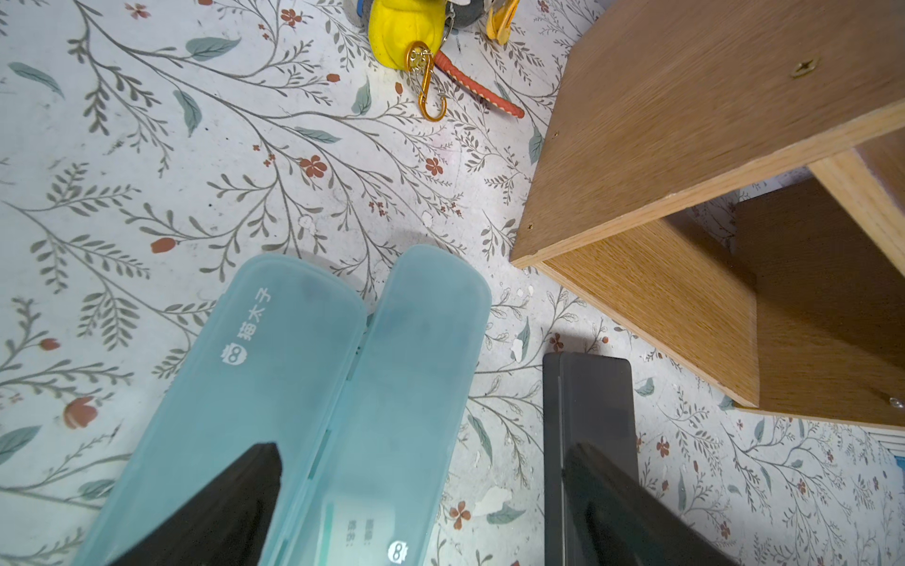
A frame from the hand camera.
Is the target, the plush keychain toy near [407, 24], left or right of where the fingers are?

left

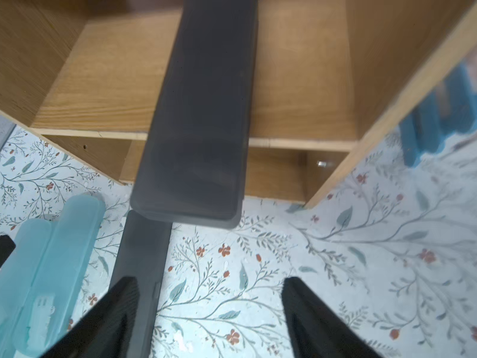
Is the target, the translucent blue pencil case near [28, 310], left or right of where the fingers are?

left

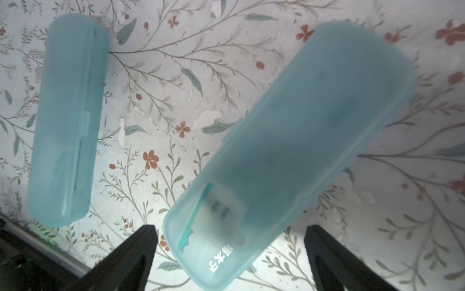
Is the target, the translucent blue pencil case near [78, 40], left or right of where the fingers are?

left

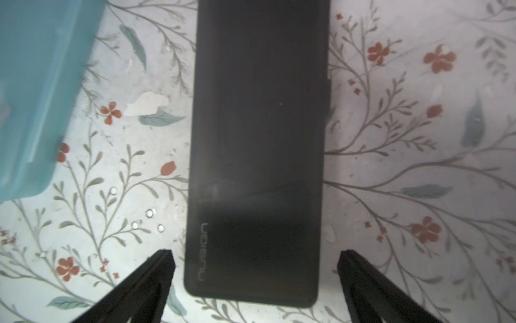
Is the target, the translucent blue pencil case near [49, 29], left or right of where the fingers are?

left

